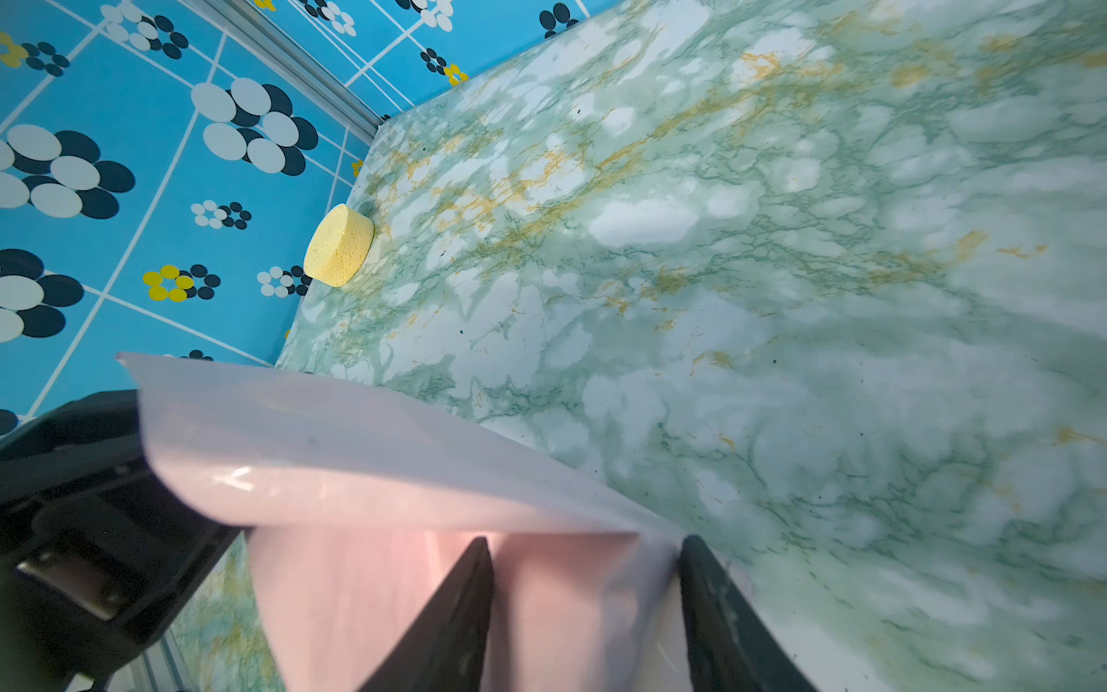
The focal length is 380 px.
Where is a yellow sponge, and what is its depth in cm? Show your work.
Position in the image: (343, 234)
Opposite edges: (322, 281), (356, 212)
Span in the image = √((356 - 322)² + (281 - 212)²) = 77 px
Actual span ≈ 9.5 cm
Depth = focal length × actual span / span in the image = 380 × 9.5 / 77 = 46.9 cm
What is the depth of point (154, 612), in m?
0.13
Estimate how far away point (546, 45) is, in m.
0.43
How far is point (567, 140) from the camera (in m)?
0.35
